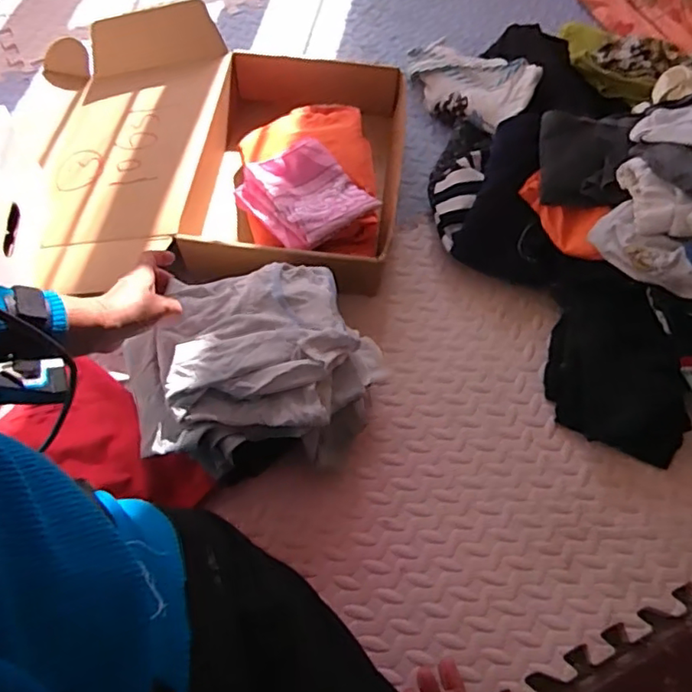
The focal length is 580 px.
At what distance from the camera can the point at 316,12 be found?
1084mm

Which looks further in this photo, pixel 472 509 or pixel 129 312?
pixel 472 509

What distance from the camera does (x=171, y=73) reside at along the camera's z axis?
92.1 centimetres

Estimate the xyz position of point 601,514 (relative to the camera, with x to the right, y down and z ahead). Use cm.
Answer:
(28.8, 19.1, 67.1)

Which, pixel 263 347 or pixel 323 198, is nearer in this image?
pixel 263 347

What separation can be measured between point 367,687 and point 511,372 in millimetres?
410

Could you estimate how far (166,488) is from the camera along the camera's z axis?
2.154 feet

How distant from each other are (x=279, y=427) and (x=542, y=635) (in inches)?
13.58

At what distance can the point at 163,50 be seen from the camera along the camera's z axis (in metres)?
0.929

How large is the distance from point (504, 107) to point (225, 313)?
1.830 feet

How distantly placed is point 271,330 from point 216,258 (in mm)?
153

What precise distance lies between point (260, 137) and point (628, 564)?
724mm

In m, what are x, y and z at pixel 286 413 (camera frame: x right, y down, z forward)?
(-0.062, 0.070, 0.604)

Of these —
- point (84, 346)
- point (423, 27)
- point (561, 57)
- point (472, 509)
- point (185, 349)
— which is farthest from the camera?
point (423, 27)

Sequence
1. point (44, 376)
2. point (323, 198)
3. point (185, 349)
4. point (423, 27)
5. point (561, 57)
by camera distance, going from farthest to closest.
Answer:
1. point (423, 27)
2. point (561, 57)
3. point (323, 198)
4. point (185, 349)
5. point (44, 376)

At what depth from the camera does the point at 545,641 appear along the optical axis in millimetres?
603

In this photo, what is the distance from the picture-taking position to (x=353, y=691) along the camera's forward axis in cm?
47.4

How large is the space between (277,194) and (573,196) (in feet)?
1.239

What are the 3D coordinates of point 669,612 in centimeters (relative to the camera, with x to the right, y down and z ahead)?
(33.8, 27.9, 62.4)

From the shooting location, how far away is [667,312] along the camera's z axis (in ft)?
2.318

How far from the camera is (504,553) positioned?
0.645m

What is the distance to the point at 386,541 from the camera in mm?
647

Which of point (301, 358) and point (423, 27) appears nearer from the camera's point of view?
point (301, 358)
